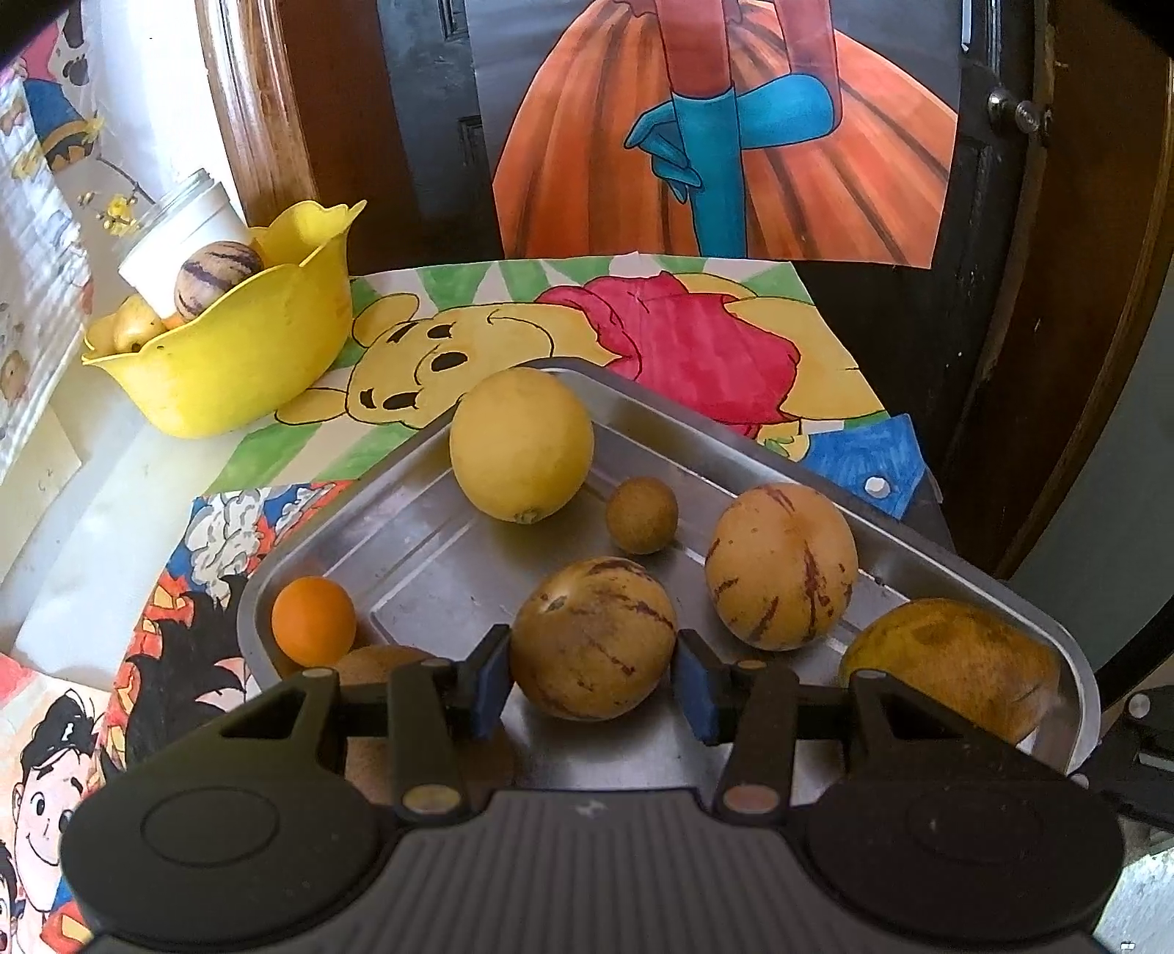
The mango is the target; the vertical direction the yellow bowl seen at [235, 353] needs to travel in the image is down.
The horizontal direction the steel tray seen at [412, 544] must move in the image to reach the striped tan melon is right.
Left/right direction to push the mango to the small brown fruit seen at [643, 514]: left.
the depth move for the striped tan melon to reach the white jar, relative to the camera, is farther
